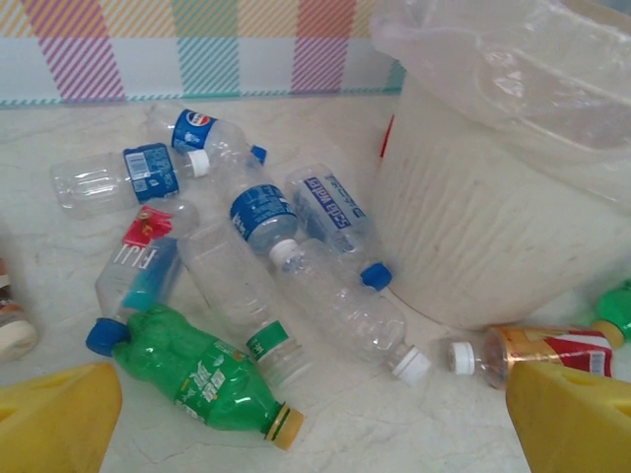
Length of the green bottle near (202,373) (longest side)? (in metres) close to 0.159 m
What's the distance between the green bottle near (202,373) and the green label near (272,335)? (in metres) Roughly 0.068 m.
